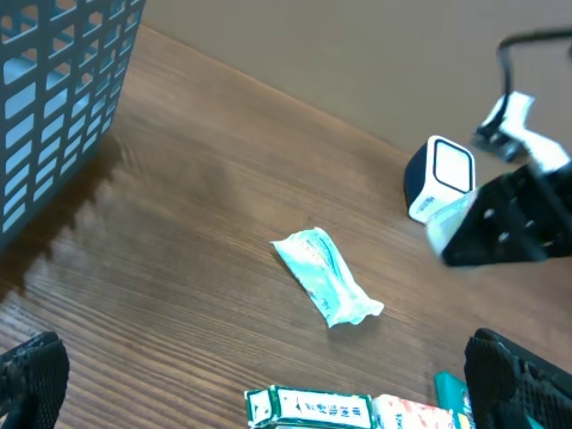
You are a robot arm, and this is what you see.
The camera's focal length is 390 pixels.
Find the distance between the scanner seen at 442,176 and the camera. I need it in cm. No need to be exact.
That's 58 centimeters.
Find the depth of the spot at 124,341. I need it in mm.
Roughly 309 millimeters.
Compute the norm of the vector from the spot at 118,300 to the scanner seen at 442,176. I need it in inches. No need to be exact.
~19 inches
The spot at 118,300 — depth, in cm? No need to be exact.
33 centimeters.
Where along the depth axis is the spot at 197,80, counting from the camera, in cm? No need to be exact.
Close to 61 centimeters.
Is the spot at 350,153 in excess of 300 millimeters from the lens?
yep
